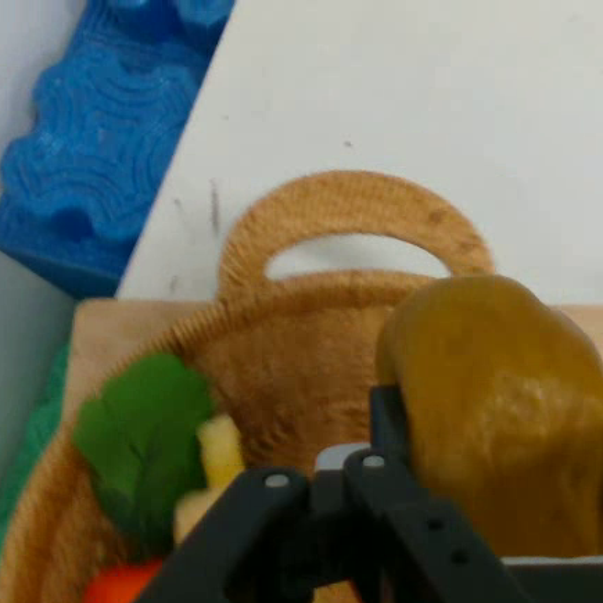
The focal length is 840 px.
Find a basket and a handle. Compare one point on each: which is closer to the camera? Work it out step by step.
Basket: at (283, 347), depth ~ 35.3 cm
Handle: at (331, 201), depth ~ 29.8 cm
Compare the depths: 29.8 < 35.3
Answer: handle
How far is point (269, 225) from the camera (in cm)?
30.4
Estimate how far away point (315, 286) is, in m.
0.33
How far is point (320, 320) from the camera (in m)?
0.34
